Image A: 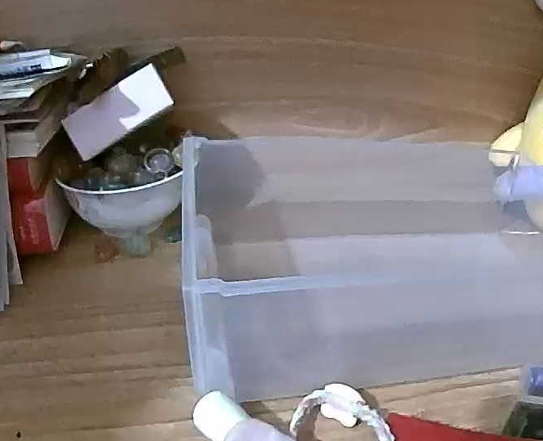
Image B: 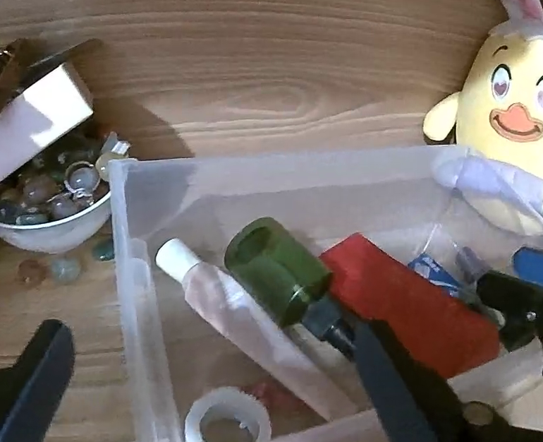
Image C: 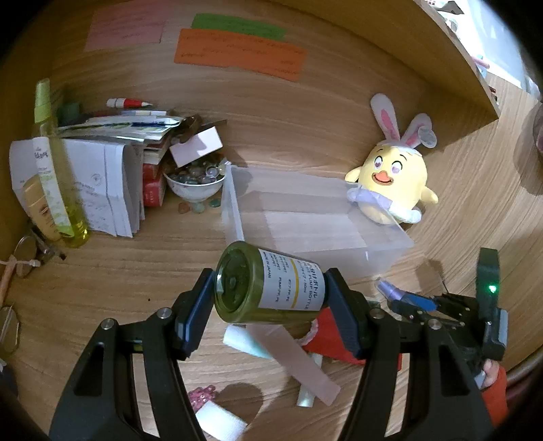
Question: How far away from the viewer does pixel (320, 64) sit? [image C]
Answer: 28.6 centimeters from the camera.

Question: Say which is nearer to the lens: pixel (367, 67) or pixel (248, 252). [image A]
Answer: Pixel (248, 252) is in front.

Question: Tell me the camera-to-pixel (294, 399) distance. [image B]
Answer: Roughly 20.7 centimeters.

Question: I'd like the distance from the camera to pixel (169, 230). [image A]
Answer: The depth is 37.0 centimeters.

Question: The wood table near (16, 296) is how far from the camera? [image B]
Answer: 23.3 centimeters or so.

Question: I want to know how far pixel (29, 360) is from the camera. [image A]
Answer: That's 25.5 centimeters.

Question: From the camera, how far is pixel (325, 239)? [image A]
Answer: The camera is 37.1 centimeters from pixel (325, 239).

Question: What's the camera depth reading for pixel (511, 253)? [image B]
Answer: I'd estimate 27.3 centimeters.

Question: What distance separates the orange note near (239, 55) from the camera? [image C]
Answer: 24.9 centimeters from the camera.

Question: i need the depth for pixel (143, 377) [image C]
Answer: I'd estimate 12.3 centimeters.

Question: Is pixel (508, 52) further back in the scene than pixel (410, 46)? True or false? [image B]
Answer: false

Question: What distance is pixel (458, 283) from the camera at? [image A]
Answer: 21.0 centimeters from the camera.

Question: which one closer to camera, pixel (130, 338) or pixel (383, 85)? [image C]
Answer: Pixel (130, 338) is closer.

